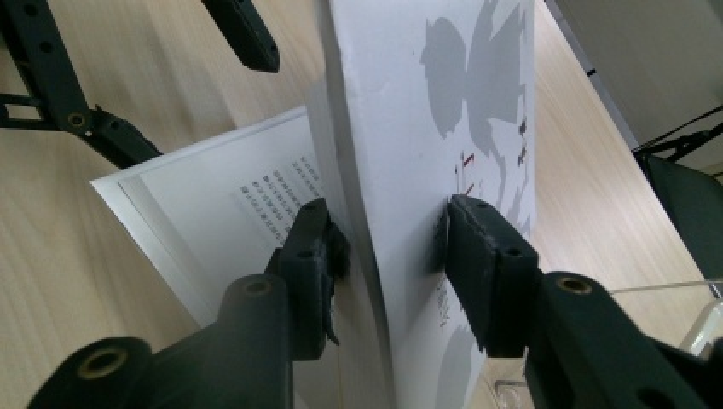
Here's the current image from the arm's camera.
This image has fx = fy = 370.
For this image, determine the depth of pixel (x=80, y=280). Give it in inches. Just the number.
6.5
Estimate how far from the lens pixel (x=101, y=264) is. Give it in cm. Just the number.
17.1
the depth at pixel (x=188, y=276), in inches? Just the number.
4.5
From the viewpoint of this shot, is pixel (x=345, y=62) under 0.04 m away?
no
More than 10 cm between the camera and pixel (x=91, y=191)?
yes
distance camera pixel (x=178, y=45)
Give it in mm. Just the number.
223
